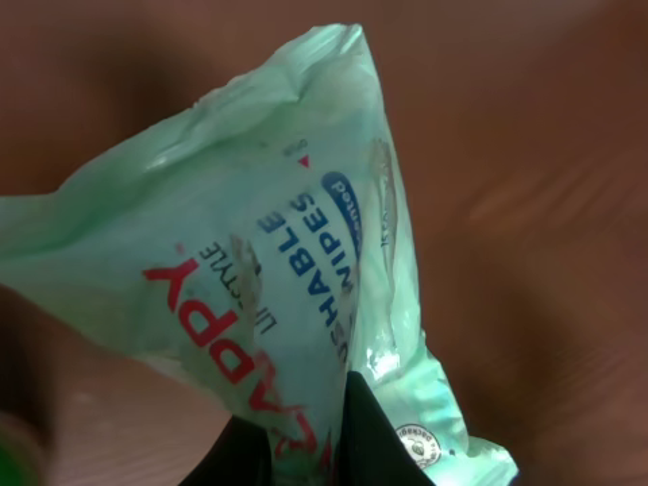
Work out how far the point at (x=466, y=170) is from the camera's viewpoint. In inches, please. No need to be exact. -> 15
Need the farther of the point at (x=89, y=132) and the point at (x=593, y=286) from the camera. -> point at (x=593, y=286)
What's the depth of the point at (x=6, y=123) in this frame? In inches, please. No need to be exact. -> 9
